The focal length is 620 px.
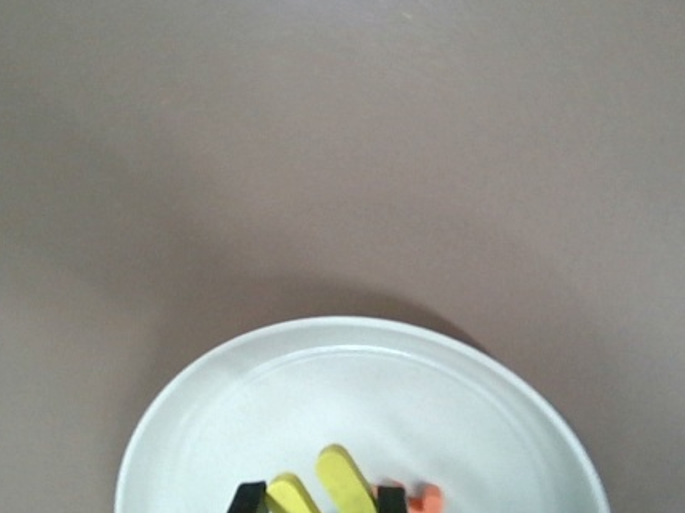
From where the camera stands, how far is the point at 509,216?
22.9 centimetres

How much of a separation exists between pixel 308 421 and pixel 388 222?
0.09 meters

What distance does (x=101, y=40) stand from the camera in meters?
0.24

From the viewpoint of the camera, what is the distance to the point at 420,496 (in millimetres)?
248

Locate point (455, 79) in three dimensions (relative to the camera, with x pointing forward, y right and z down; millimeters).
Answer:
(224, 40, -63)

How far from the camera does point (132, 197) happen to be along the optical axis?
25.3 centimetres

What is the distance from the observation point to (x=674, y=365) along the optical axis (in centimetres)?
22.8

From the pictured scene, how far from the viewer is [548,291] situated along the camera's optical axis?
0.757 ft

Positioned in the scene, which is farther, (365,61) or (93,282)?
(93,282)

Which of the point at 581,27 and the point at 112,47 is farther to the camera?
the point at 112,47

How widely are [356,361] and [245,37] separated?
12.8 cm

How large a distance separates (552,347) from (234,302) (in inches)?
5.02

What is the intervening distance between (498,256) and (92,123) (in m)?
0.17

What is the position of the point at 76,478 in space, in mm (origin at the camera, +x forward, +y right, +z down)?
(282, -123, 103)

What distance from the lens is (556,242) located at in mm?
227

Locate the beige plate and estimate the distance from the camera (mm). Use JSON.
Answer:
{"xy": [172, 441], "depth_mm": 252}

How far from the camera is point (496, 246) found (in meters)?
0.23
